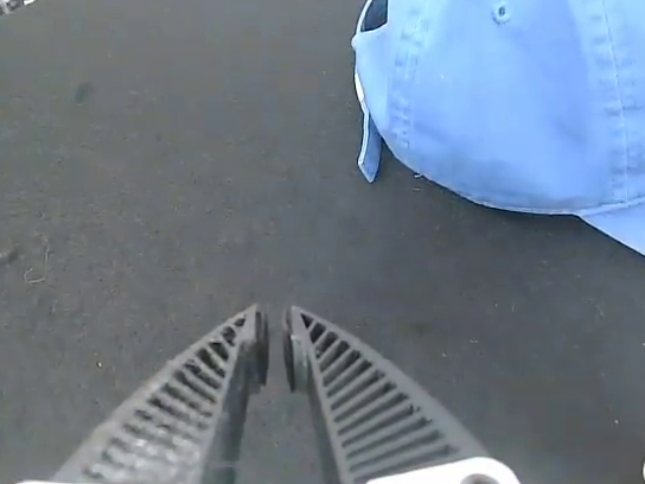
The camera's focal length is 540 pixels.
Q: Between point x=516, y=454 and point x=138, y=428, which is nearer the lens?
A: point x=138, y=428
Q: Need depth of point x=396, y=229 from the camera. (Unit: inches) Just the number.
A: 10.1
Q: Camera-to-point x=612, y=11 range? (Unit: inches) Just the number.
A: 6.8
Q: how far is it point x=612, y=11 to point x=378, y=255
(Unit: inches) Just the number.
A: 5.1
